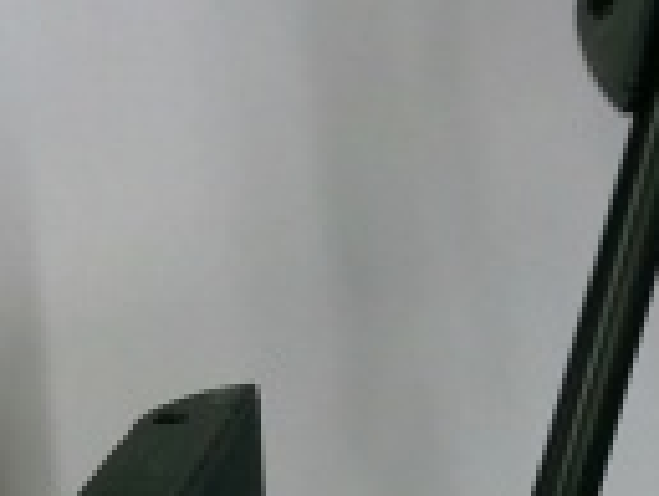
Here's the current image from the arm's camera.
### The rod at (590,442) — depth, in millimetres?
108 mm

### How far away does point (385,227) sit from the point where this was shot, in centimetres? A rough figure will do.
26 cm

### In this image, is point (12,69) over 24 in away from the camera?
No

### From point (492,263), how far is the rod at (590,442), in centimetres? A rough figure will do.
14 cm

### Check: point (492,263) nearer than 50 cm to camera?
Yes

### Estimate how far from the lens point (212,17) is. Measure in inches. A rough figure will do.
12 in

